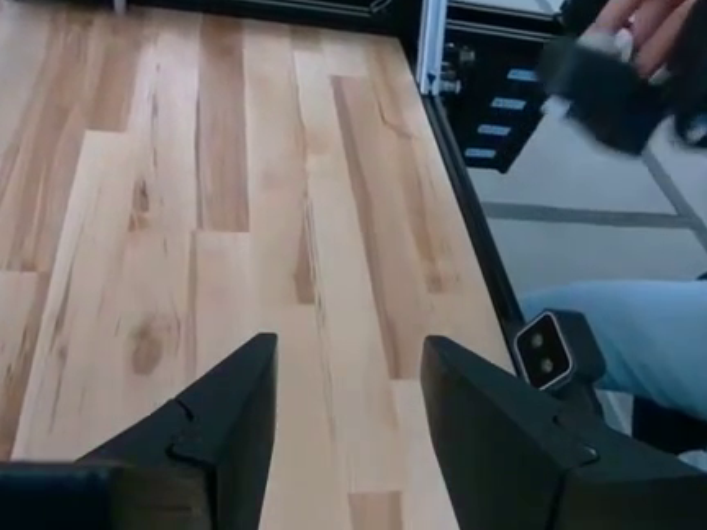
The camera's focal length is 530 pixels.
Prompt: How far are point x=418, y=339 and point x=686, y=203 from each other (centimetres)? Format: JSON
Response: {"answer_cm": 161.8}

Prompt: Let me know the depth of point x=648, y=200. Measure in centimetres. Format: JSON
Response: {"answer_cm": 162.3}

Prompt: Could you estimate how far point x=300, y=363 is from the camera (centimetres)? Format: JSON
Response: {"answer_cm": 33.9}

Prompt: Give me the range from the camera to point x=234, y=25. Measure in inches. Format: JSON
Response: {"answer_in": 21.9}

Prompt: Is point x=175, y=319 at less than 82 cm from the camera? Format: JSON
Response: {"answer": true}

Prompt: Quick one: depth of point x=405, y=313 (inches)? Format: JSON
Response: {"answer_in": 15.1}

